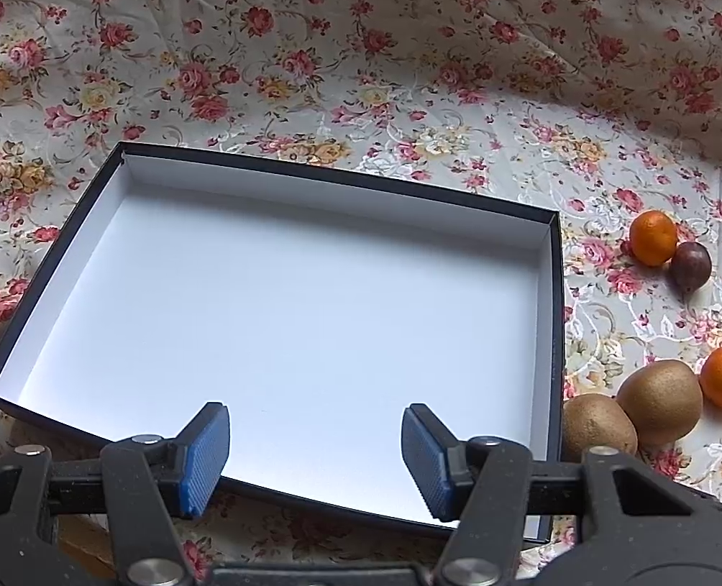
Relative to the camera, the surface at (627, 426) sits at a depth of 25.8 centimeters.
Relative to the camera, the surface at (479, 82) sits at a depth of 46.9 centimeters.
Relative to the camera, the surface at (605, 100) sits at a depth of 46.2 centimeters.
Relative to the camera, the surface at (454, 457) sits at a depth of 10.4 centimeters.
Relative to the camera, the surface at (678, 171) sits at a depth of 42.4 centimeters.
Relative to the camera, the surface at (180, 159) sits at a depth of 35.9 centimeters.
